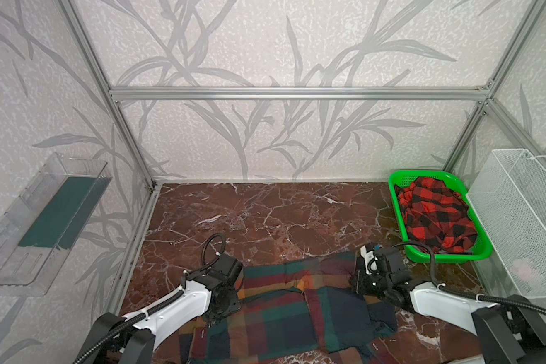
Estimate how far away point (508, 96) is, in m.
0.92
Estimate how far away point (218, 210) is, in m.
1.16
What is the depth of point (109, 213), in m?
1.02
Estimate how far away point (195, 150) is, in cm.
117.7
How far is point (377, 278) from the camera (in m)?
0.80
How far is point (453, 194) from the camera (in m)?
1.10
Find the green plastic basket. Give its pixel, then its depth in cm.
(482, 249), 95.0 cm
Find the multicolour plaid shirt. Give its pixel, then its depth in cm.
(288, 305), 88.0 cm
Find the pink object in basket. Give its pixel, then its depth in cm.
(523, 269), 75.6 cm
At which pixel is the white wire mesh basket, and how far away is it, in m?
(533, 245), 0.807 m
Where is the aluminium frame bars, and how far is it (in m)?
(119, 95), 0.965 m
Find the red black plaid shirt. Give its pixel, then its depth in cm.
(436, 215), 103.1 cm
